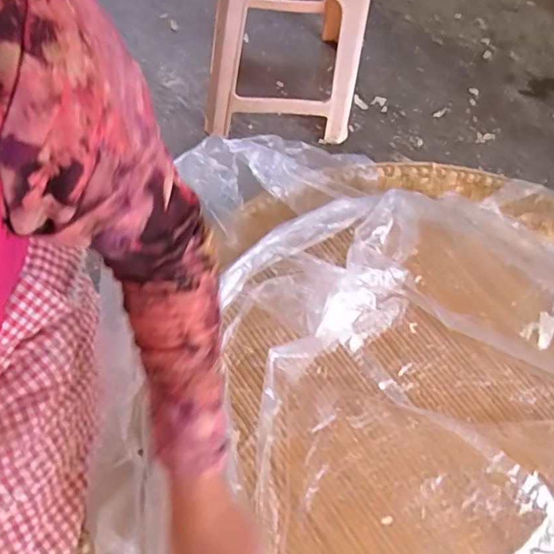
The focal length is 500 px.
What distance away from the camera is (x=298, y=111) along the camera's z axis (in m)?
1.148

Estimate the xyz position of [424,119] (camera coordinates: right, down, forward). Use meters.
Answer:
(0.376, -0.403, 1.266)

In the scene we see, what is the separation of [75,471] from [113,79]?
1.334 ft

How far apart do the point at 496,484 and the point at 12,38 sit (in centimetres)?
56.6

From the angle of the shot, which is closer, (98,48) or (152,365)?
(98,48)

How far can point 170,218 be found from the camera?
362mm

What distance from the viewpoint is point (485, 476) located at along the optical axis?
54.1 cm

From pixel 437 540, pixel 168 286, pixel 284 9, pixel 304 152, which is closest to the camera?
pixel 168 286

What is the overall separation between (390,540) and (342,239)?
0.336 meters

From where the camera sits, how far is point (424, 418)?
57.5 centimetres

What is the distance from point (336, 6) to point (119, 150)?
1157 millimetres

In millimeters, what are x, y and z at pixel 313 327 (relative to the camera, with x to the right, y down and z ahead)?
(43, 58, 610)

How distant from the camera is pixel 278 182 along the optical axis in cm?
64.3

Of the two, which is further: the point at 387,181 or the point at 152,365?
the point at 387,181

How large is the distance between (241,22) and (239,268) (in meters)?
0.632

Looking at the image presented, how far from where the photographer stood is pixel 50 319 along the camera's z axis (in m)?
0.433

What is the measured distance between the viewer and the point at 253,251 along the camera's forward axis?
58.8 cm

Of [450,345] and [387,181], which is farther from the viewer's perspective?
[387,181]

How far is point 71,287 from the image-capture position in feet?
1.562

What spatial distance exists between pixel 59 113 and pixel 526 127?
4.353ft

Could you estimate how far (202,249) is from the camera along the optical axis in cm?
41.2

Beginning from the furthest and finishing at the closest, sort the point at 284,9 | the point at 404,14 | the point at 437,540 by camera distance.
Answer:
the point at 404,14 → the point at 284,9 → the point at 437,540

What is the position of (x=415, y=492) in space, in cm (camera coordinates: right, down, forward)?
(13.7, 21.3, 53.2)
